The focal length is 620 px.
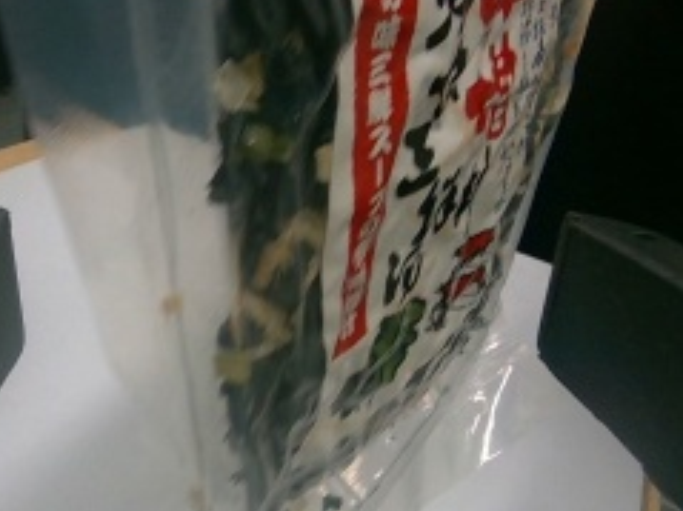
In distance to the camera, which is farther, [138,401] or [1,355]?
[138,401]

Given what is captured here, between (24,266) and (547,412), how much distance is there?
1.114 feet

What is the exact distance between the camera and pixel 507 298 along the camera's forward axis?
1.577 feet

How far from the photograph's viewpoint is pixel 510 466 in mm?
334

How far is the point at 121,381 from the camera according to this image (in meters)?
0.32

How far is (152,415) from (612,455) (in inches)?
9.73

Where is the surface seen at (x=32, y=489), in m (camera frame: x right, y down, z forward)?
(-0.136, 0.104, 0.254)

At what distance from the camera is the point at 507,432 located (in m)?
0.36

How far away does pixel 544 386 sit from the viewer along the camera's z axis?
15.70 inches

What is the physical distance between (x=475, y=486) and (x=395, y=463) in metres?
0.04

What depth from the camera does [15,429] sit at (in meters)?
0.28

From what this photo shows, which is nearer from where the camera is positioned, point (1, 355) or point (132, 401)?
point (1, 355)

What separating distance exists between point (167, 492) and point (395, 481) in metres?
0.11

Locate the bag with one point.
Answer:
[378, 161]

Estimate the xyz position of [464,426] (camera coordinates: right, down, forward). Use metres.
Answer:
(0.065, 0.093, 0.351)

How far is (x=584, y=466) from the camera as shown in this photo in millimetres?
347

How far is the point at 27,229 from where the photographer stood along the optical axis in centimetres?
43.0
